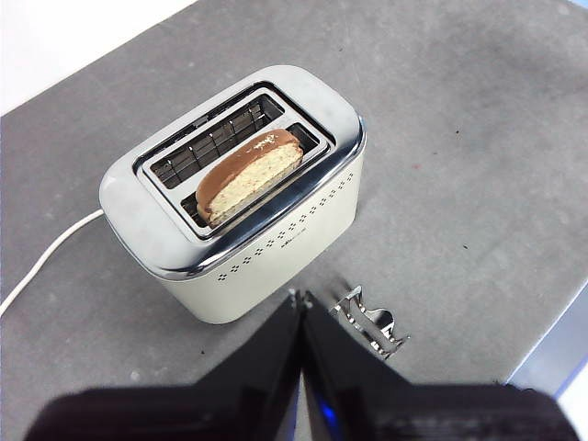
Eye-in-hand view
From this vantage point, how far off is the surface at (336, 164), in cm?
39.2
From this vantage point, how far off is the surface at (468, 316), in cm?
49.5
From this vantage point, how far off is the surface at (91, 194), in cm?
60.7
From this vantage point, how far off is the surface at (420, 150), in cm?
61.5
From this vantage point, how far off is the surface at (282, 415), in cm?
9.1
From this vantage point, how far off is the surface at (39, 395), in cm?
48.0
